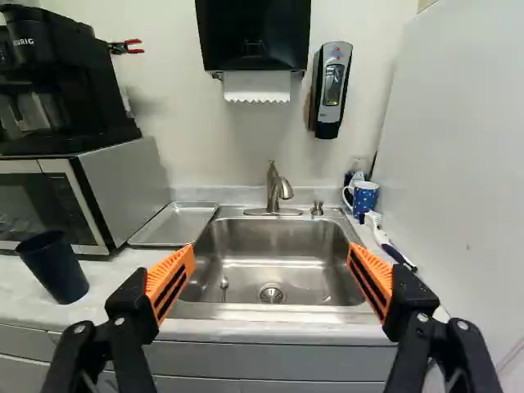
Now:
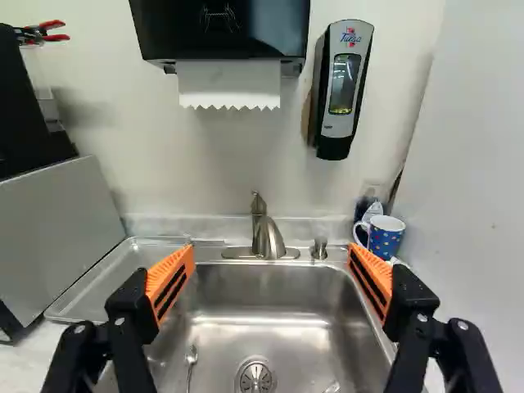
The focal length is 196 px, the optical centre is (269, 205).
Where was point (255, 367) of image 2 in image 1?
[270, 289]
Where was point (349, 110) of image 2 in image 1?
[337, 102]
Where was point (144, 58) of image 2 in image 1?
[205, 69]
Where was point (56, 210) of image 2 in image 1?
[135, 171]
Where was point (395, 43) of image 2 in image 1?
[370, 55]
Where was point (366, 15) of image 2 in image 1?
[349, 36]
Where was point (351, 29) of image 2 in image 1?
[337, 48]
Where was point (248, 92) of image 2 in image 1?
[269, 91]
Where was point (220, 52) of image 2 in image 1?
[254, 66]
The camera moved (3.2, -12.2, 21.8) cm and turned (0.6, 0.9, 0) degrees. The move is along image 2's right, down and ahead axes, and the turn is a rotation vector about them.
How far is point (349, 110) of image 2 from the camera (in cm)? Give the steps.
In image 1: (337, 102)
Lens distortion: small
Corrected for the turn = (337, 102) rotated by (-0.6, -0.9, 0) degrees = (333, 105)
Shift in x = 333 - 349 = -16 px
Pixels from centre = 333 - 269 = 64 px
Depth = (focal length * move right - pixels from centre * move ahead) / shift = (196 * 3.2 - 64 * 21.8) / (-16) = (627.2 - 1395.2) / (-16) = -768 / (-16) = 48.0 cm
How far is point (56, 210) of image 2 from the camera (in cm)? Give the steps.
In image 1: (135, 171)
Lens distortion: too large to triangulate
Estimated depth ≈ 45.8 cm
